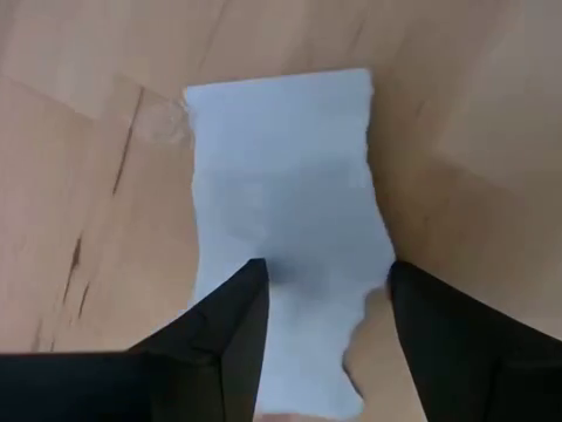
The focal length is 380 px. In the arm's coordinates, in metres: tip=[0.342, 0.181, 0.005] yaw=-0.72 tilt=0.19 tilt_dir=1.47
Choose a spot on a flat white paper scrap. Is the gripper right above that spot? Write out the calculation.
Flat white paper scrap: at (289, 223)
Spot straight below the gripper: (337, 281)
Error right in the picture ≈ -0.014 m
Error up in the picture ≈ 0.017 m
Picture right, in the arm's axes = (cos(yaw), sin(yaw)) = (cos(-0.72), sin(-0.72)) = (0.752, -0.659)
Picture up, in the arm's axes = (-sin(yaw), cos(yaw)) = (0.659, 0.752)
Move = error right · picture right + error up · picture up = -0.014 · (0.752, -0.659) + 0.017 · (0.659, 0.752) = (0.001, 0.022) m
Goal = tip + move = (0.342, 0.181) + (0.001, 0.022) = (0.343, 0.203) m
Distance to move = √(0.001² + 0.022²) = 0.022 m
Lined up (within 0.02 m)? 0.022 ≥ 0.02, so no
